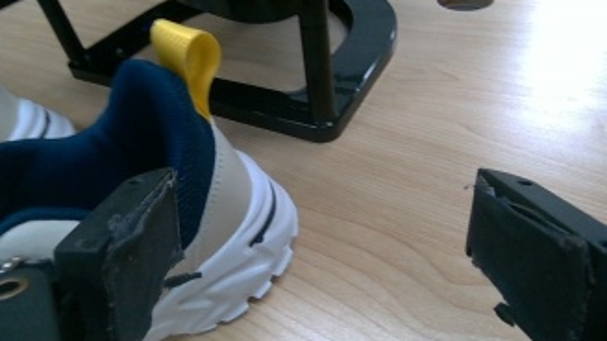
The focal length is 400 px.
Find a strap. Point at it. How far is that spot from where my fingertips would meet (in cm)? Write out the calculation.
Where the fingertips would meet: at (319, 198), depth ≈ 11.2 cm
Strap: at (185, 45), depth ≈ 13.9 cm
Forward = object depth - fingertip depth = 13.9 - 11.2 = 2.7 cm
Right of the fingertips ≈ -4.4 cm
Down from the fingertips ≈ -5.1 cm
Total distance = sqrt(forward^2 + right^2 + down^2) = sqrt(2.7^2 + (-4.4)^2 + (-5.1)^2) = 7.3 cm
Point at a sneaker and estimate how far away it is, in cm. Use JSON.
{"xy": [17, 193], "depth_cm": 15.3}
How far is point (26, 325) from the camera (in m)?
0.054
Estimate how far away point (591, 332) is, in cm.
6.6
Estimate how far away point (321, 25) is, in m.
0.211
